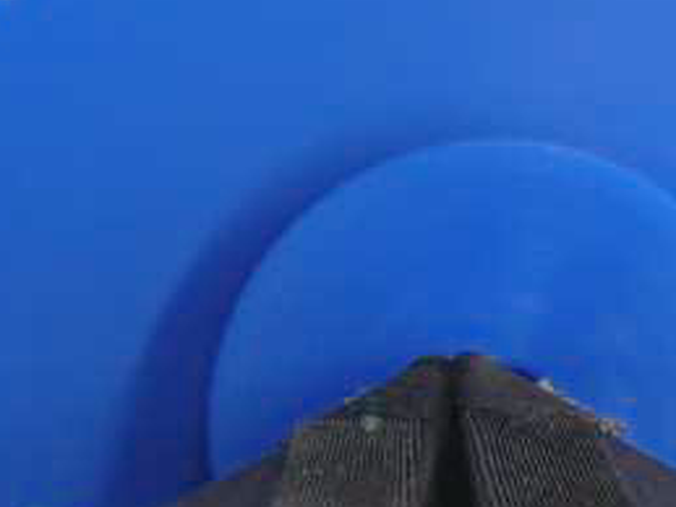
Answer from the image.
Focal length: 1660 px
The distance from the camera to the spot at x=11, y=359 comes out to 0.152 m.
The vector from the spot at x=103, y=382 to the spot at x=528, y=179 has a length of 0.043 m.
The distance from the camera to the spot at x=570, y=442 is 0.119 m.
